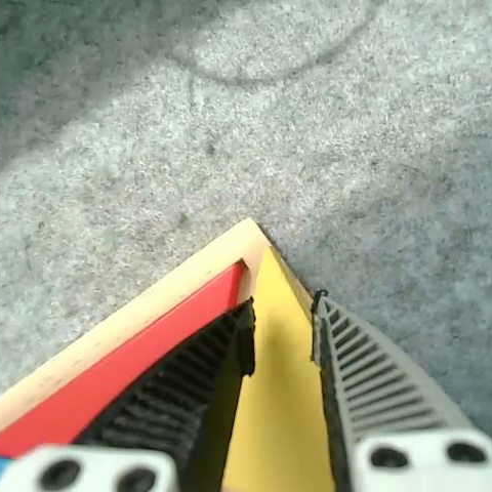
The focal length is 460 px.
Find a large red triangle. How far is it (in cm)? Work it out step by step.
Position in the image: (58, 419)
Opposite edges: (6, 457), (238, 290)
Apparent size = √((238 - 6)² + (457 - 290)²) = 286 px
Real size ≈ 8.5 cm
Depth = focal length × real size / apparent size = 460 × 8.5 / 286 = 13.7 cm
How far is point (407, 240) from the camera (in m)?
0.146
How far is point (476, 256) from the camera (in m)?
0.143
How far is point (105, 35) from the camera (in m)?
0.164
